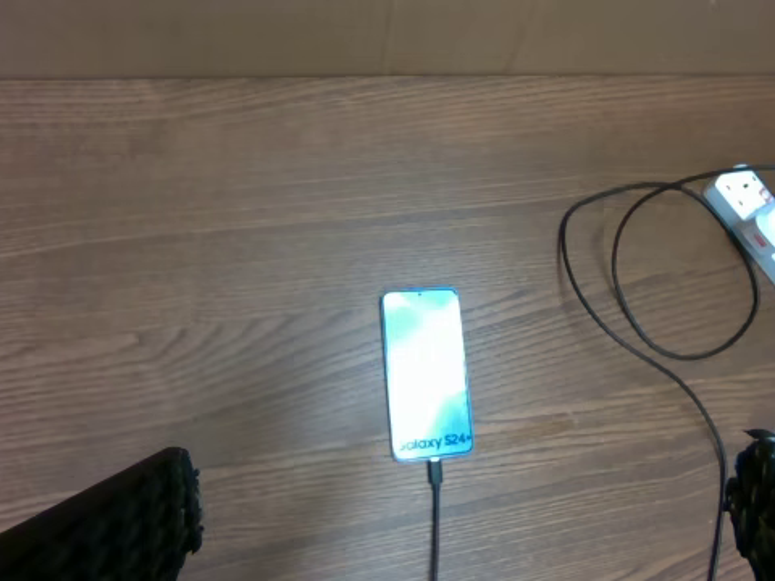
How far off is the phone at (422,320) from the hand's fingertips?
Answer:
About 41.2 cm from the phone.
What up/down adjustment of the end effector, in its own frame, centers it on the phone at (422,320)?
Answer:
Move the gripper 17.6 cm down.
